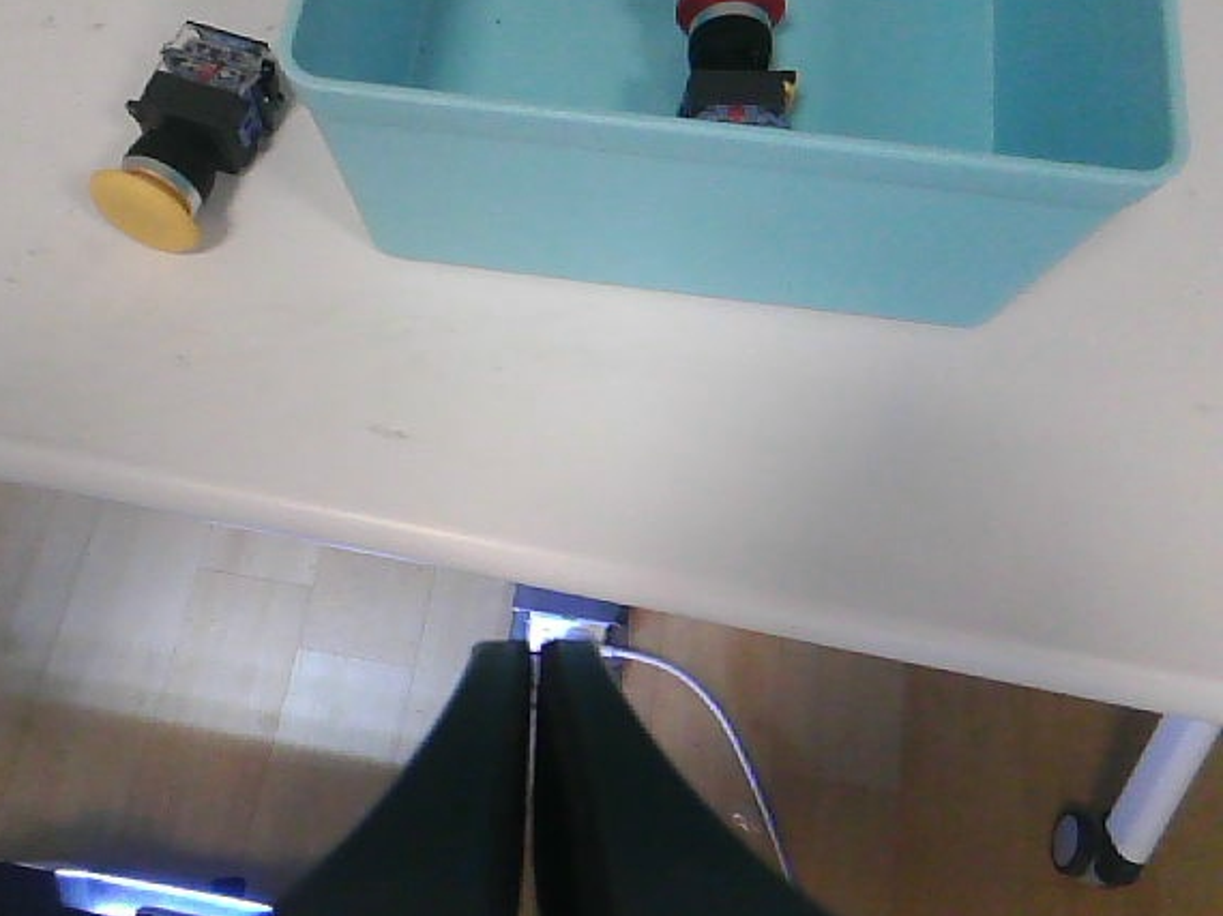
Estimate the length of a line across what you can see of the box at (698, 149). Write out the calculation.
Physical span ≈ 22.8 cm
Edges: (331, 149), (1183, 149)
Span in the image = 1183 - 331 = 852 px
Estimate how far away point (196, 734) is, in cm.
103.5
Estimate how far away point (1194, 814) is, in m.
1.045
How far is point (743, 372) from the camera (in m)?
0.364
